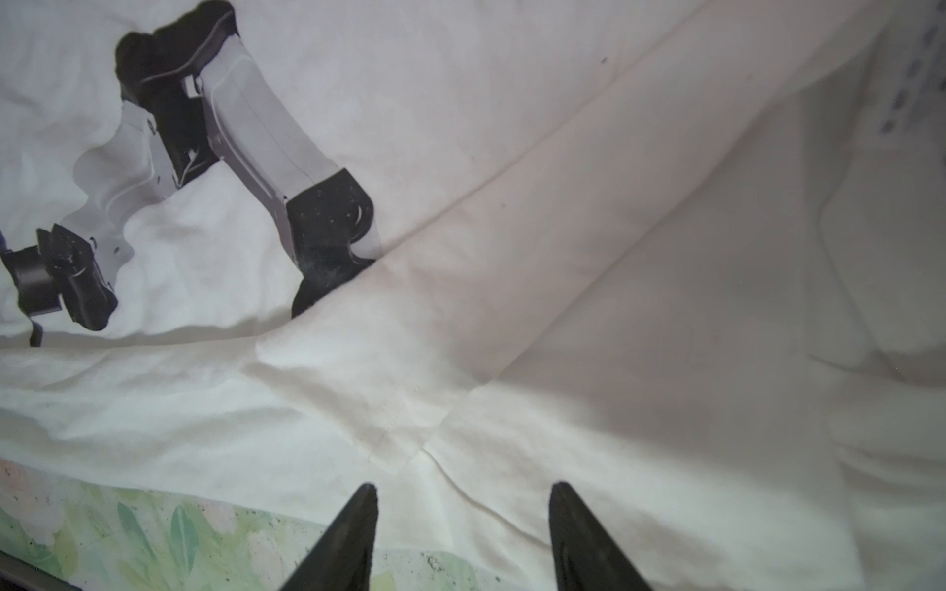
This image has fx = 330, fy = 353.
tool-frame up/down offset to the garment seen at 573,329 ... 2.8cm up
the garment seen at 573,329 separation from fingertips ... 6.5cm
